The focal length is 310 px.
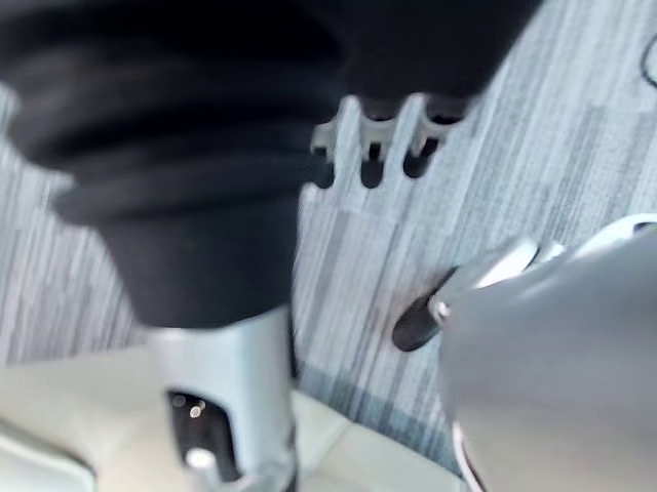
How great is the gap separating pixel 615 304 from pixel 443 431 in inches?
19.95

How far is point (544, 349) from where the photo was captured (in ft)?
0.328

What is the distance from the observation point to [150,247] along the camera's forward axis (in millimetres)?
45

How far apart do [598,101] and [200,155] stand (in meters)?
0.635

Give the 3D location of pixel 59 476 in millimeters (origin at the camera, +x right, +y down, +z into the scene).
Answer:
(-264, 221, 303)

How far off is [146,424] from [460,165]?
0.589 m

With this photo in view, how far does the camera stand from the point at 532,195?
478 mm

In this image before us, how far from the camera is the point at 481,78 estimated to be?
69mm

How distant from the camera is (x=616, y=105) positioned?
0.445 metres

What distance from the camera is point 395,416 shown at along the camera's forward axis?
0.531 metres

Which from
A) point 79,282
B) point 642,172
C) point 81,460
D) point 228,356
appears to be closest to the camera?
point 228,356

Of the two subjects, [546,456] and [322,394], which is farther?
[322,394]

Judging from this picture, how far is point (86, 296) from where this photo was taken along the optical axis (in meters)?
0.921

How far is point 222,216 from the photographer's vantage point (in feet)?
0.148

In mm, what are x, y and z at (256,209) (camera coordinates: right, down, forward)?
(-10, -7, 47)

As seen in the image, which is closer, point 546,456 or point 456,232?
point 546,456

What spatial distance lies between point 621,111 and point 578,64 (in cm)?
9.8

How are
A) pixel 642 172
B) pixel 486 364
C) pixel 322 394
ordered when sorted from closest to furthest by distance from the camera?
pixel 486 364 → pixel 642 172 → pixel 322 394

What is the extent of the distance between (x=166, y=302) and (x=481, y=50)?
0.075 m

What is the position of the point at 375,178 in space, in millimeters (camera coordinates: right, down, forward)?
(35, -51, 201)

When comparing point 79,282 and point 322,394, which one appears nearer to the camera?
point 322,394

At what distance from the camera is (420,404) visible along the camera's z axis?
1.694 ft

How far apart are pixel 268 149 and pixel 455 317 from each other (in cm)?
16.5
